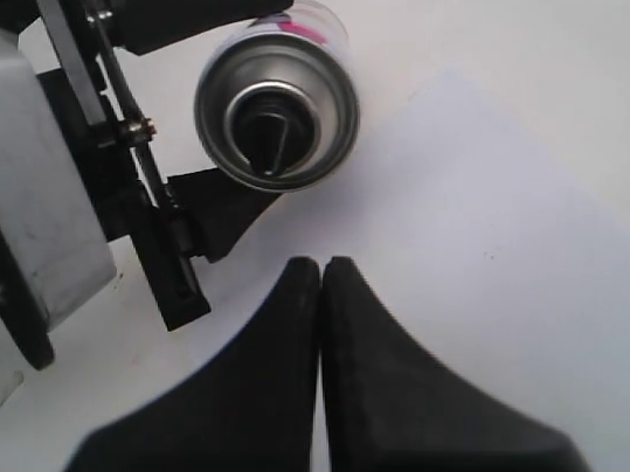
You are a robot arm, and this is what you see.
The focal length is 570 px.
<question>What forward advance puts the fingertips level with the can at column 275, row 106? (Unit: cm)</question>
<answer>I'd say 8.0 cm.</answer>
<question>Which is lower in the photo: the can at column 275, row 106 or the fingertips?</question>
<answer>In the photo, the fingertips appear lower than the can at column 275, row 106.</answer>
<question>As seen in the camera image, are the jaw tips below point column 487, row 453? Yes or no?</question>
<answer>No.</answer>
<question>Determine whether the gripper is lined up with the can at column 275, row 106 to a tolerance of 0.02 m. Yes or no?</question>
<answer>no</answer>
